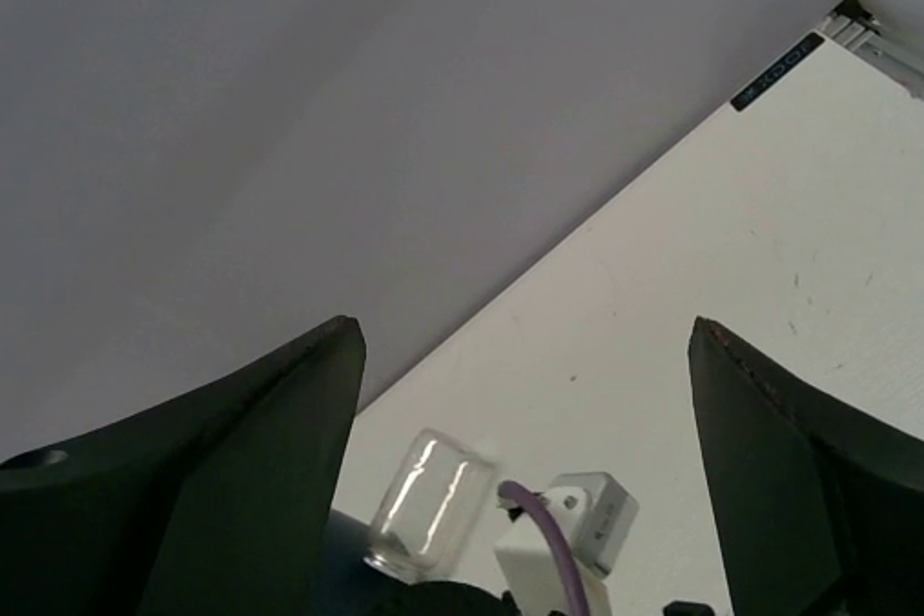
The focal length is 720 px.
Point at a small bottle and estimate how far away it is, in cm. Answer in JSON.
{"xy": [434, 498], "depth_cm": 66.5}
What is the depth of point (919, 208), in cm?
51.3
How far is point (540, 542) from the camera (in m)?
0.306
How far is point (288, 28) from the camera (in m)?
0.689
